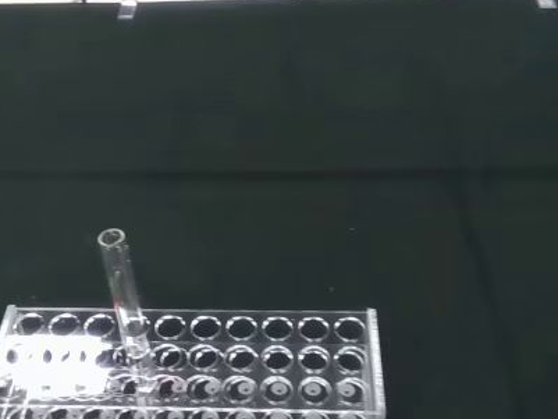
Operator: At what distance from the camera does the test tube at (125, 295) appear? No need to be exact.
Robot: 21 inches
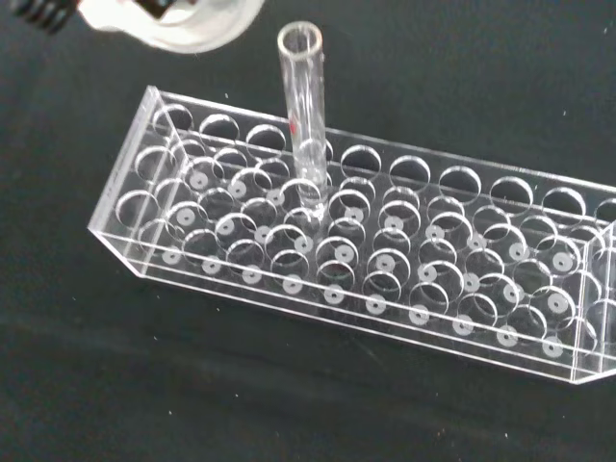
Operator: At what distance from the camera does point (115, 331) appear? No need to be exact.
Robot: 13 inches
